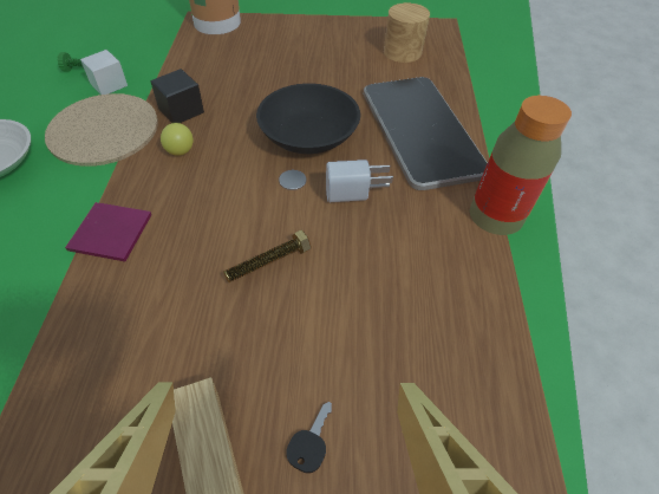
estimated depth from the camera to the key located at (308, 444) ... 27 cm
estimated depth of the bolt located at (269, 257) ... 34 cm
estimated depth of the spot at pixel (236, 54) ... 53 cm
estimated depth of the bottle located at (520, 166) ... 32 cm
